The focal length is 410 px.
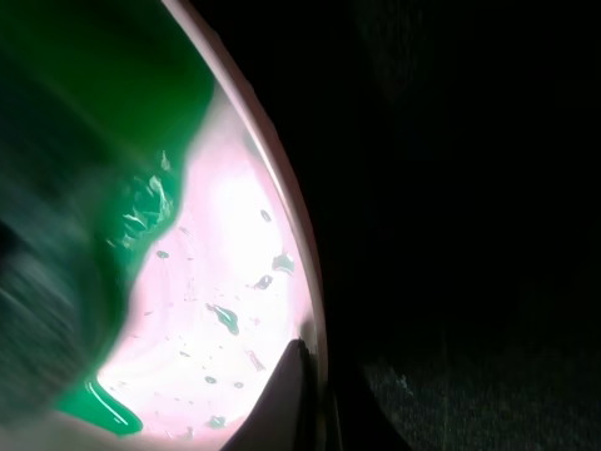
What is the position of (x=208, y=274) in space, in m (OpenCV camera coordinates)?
(-0.023, 0.012, 0.103)

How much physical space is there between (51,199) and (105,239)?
0.055ft

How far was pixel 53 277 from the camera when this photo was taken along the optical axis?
12.1 cm

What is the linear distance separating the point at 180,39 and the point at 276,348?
7.5 cm

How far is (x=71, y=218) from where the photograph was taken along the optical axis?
0.356 feet

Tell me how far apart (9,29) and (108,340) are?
88mm

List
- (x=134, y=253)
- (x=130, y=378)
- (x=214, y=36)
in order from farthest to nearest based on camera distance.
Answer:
(x=130, y=378), (x=134, y=253), (x=214, y=36)

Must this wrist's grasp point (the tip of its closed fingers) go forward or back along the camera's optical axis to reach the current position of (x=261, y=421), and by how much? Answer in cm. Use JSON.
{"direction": "back", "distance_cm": 3.5}

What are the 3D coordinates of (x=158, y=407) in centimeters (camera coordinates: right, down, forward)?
(-4.7, 6.0, 13.4)

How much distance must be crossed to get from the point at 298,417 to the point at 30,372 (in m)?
0.121

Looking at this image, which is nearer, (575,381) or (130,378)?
(575,381)

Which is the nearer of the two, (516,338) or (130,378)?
(516,338)

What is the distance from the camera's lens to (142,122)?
9.0 cm

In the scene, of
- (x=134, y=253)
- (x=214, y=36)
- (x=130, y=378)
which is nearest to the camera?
(x=214, y=36)

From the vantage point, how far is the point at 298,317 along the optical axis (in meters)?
0.098

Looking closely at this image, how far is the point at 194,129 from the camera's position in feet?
0.286

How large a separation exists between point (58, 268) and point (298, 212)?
79 mm

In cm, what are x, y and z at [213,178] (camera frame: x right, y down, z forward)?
(-1.9, -1.0, 9.1)

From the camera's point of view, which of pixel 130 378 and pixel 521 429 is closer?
pixel 521 429

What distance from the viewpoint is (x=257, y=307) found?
0.102 metres

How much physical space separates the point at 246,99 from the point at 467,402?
89mm

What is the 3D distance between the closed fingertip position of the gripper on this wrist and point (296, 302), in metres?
0.017

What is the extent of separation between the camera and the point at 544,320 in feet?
0.272

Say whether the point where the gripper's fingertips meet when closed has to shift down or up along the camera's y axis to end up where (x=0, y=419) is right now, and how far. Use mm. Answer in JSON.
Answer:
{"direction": "down", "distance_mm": 34}

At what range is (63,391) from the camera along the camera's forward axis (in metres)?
0.142

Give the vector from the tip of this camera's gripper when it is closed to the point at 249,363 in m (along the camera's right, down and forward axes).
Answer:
(-0.016, 0.003, 0.015)

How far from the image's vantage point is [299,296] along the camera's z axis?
96mm
